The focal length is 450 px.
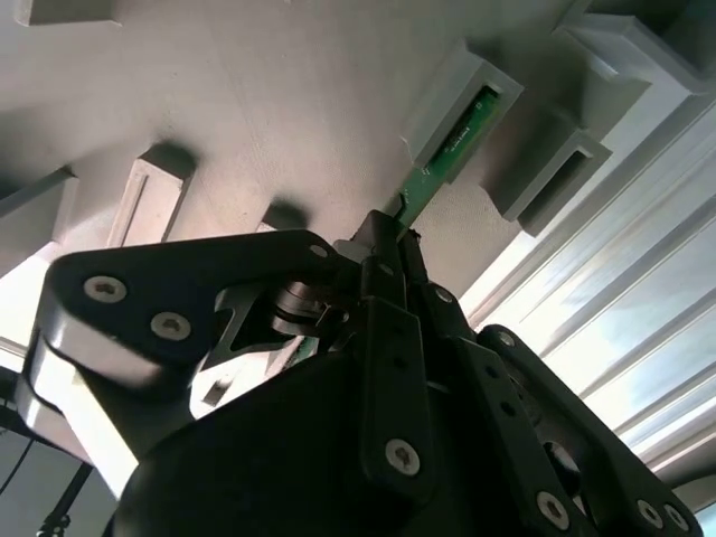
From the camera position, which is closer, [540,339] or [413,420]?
[413,420]

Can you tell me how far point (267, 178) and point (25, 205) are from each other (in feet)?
0.267

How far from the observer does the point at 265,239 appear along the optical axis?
112 millimetres

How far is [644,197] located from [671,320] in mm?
69

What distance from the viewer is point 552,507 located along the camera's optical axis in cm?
6.8

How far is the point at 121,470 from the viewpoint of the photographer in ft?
0.217

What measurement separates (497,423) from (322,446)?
32 mm

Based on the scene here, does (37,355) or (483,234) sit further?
(483,234)

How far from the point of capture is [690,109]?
0.507ft

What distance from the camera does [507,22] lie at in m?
0.137

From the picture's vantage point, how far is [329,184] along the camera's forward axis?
0.166 meters

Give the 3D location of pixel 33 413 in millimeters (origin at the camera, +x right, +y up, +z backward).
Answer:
(-61, -28, -82)

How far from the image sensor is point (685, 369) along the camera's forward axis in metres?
0.219

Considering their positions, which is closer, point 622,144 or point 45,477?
point 622,144

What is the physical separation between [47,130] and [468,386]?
166mm

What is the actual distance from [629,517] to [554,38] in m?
0.132

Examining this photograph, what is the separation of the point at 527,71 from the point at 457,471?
0.126m

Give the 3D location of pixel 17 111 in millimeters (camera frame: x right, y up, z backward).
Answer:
(-119, 54, -154)

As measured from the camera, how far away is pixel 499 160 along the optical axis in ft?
0.524

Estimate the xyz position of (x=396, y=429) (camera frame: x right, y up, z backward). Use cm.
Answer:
(0.6, -2.6, -7.0)

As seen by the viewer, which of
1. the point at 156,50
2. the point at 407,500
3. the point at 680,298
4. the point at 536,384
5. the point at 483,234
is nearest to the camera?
the point at 407,500

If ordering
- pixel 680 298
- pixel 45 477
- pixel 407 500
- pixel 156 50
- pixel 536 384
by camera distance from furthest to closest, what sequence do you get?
pixel 45 477, pixel 680 298, pixel 156 50, pixel 536 384, pixel 407 500

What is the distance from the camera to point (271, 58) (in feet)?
0.469
